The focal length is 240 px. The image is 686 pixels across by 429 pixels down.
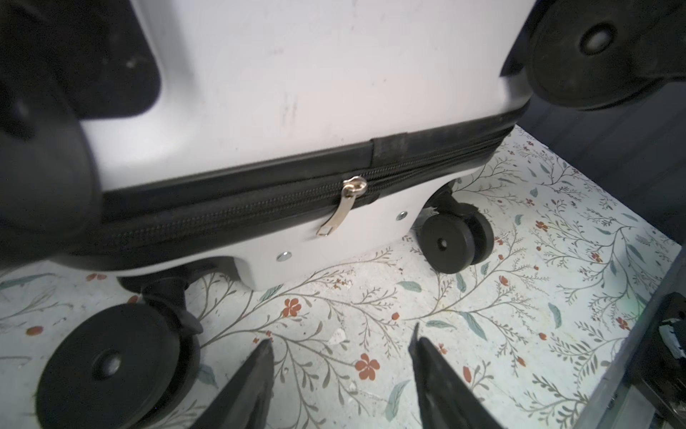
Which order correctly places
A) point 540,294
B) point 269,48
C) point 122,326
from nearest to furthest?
point 269,48
point 122,326
point 540,294

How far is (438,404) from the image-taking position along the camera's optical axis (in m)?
0.072

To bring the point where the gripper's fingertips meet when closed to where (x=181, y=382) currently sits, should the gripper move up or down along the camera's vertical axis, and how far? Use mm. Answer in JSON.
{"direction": "down", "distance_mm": 41}

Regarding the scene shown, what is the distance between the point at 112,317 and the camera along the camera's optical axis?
0.129 metres

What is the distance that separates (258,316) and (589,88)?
0.244m

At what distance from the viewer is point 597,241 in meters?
0.360

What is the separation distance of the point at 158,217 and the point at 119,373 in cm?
8.5

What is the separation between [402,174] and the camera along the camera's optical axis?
143 mm

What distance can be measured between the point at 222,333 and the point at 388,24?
0.202 m

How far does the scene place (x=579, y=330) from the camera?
0.255 m

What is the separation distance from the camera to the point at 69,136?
0.069 m

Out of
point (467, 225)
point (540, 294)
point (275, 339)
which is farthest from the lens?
point (540, 294)

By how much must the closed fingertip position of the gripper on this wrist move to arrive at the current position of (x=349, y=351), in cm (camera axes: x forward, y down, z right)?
(9.7, 5.1, 0.6)

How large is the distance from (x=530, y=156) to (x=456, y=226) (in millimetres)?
391

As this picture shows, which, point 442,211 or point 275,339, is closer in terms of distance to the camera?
point 275,339

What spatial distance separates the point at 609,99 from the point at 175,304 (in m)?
0.256

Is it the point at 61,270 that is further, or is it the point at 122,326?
the point at 61,270

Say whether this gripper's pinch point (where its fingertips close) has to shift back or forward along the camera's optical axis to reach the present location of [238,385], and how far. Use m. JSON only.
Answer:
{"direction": "back", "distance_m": 0.025}

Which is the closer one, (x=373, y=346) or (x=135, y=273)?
(x=135, y=273)

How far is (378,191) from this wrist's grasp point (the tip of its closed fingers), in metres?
0.082

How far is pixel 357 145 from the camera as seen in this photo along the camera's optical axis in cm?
11.7

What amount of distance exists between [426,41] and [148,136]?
0.110 m

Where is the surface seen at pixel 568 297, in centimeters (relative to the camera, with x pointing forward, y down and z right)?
(27.9, 9.1, 26.2)

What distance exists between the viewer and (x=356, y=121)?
4.30 inches

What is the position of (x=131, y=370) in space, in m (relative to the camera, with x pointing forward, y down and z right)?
(0.119, 0.072, -0.106)

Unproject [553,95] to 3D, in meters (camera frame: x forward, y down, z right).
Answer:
(0.131, -0.061, 0.115)

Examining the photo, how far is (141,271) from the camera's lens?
0.360ft
